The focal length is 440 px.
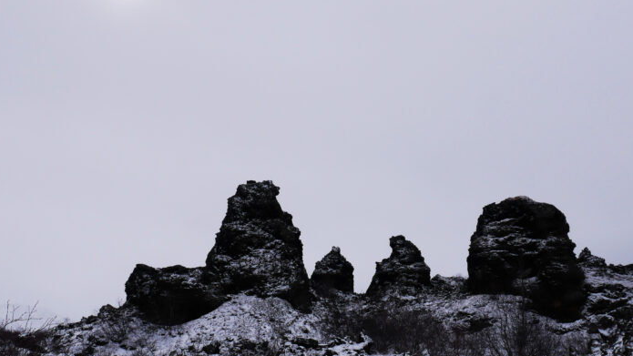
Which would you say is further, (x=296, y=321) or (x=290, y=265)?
(x=290, y=265)

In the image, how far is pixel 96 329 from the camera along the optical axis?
96.4 ft

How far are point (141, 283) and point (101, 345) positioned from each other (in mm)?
6941

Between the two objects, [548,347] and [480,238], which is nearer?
[548,347]

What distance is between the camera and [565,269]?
33.6m

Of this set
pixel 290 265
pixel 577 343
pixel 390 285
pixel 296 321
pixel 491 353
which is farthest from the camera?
pixel 390 285

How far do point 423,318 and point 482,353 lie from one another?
39.8 feet

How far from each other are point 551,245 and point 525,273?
10.8 ft

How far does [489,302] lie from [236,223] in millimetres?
22628

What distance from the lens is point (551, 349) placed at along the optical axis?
24.3 m

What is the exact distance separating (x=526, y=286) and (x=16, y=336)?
1350 inches

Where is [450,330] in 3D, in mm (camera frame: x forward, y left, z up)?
(33035, -10513, -12076)

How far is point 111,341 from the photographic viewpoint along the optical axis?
2882 cm

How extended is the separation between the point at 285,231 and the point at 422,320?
1401cm

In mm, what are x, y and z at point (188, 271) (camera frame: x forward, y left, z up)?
(34731, 10049, -7503)

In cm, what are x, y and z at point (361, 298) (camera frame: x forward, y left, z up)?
(4888, -512, -1383)

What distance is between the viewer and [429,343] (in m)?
29.4

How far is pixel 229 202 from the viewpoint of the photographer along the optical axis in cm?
4003

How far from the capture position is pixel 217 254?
36.8m

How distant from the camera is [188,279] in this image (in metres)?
33.8

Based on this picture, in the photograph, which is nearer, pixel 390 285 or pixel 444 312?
pixel 444 312

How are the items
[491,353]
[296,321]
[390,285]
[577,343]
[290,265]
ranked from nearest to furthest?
1. [491,353]
2. [577,343]
3. [296,321]
4. [290,265]
5. [390,285]

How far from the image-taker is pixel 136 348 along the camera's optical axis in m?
28.2
